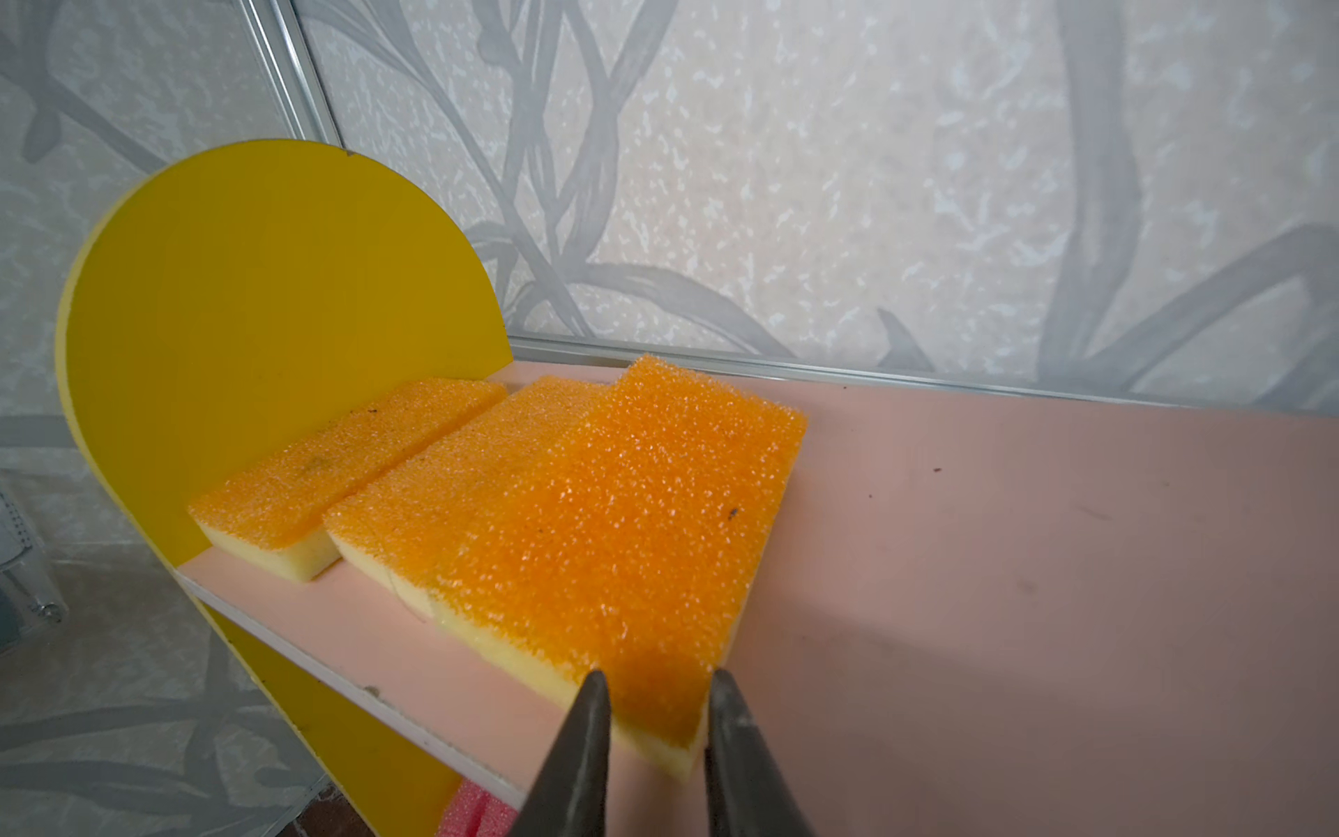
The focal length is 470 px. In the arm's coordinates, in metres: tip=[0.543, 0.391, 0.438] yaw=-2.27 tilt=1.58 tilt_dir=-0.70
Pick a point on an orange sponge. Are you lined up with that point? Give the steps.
Orange sponge: at (397, 527)
Going straight down, the gripper lands at: (649, 704)
Offset right in the image ≈ -0.082 m
Offset up in the image ≈ 0.064 m
Image right, in the arm's axes = (cos(yaw), sin(yaw)) = (cos(-2.27), sin(-2.27)) = (-0.644, -0.765)
Image up, in the arm's axes = (-sin(yaw), cos(yaw)) = (0.765, -0.644)
Move = offset right × image right + offset up × image up = -0.082 × (-0.644, -0.765) + 0.064 × (0.765, -0.644) = (0.102, 0.022) m
Target = tip + move = (0.543, 0.391) + (0.102, 0.022) = (0.645, 0.413) m
Distance to move = √(0.102² + 0.022²) = 0.104 m
Lined up (within 0.02 m)? 0.104 ≥ 0.02, so no
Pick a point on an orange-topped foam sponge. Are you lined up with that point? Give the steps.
Orange-topped foam sponge: at (258, 515)
Going straight down, the gripper lands at: (649, 704)
Offset right in the image ≈ -0.144 m
Offset up in the image ≈ 0.081 m
Image right, in the arm's axes = (cos(yaw), sin(yaw)) = (cos(-2.27), sin(-2.27)) = (-0.644, -0.765)
Image up, in the arm's axes = (-sin(yaw), cos(yaw)) = (0.765, -0.644)
Move = offset right × image right + offset up × image up = -0.144 × (-0.644, -0.765) + 0.081 × (0.765, -0.644) = (0.155, 0.058) m
Target = tip + move = (0.543, 0.391) + (0.155, 0.058) = (0.698, 0.449) m
Distance to move = √(0.155² + 0.058²) = 0.165 m
Lined up (within 0.02 m)? 0.165 ≥ 0.02, so no
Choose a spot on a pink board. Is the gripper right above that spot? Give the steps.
Pink board: at (1039, 635)
Going straight down, the gripper lands at: (649, 704)
Offset right in the image ≈ 0.092 m
Offset up in the image ≈ 0.016 m
Image right, in the arm's axes = (cos(yaw), sin(yaw)) = (cos(-2.27), sin(-2.27)) = (-0.644, -0.765)
Image up, in the arm's axes = (-sin(yaw), cos(yaw)) = (0.765, -0.644)
Move = offset right × image right + offset up × image up = 0.092 × (-0.644, -0.765) + 0.016 × (0.765, -0.644) = (-0.047, -0.081) m
Target = tip + move = (0.543, 0.391) + (-0.047, -0.081) = (0.496, 0.310) m
Distance to move = √((-0.047)² + (-0.081)²) = 0.094 m
Lined up (within 0.02 m)? 0.094 ≥ 0.02, so no
